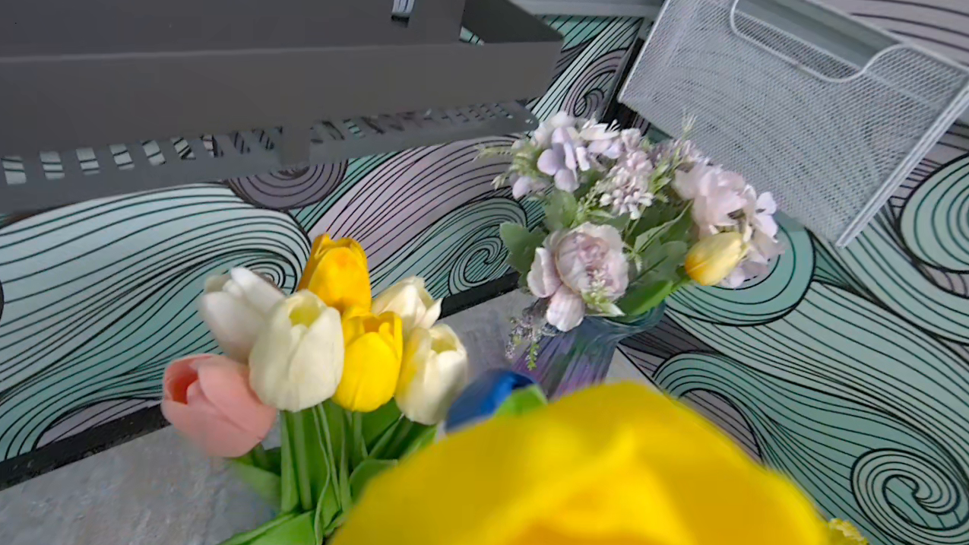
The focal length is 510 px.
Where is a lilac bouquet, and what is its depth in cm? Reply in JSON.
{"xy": [656, 220], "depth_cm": 42.6}
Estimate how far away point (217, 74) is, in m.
0.22
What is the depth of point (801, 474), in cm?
63.5
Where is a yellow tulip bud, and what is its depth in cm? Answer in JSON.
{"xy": [717, 252], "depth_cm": 38.8}
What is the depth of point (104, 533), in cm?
43.5
